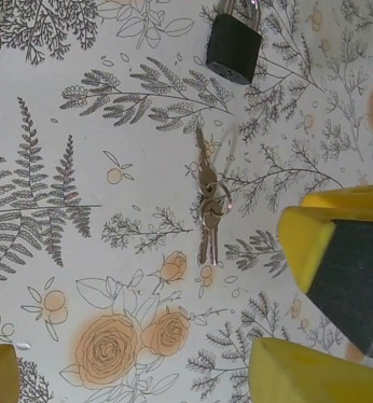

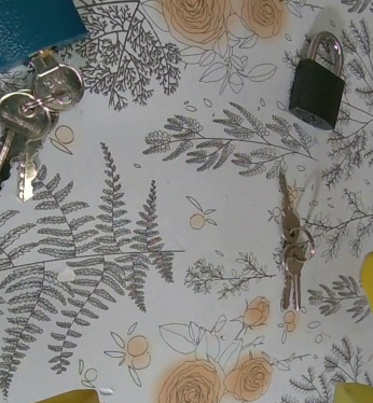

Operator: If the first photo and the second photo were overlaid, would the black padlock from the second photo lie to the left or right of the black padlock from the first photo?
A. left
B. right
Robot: B
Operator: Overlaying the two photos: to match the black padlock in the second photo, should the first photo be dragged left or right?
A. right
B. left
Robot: A
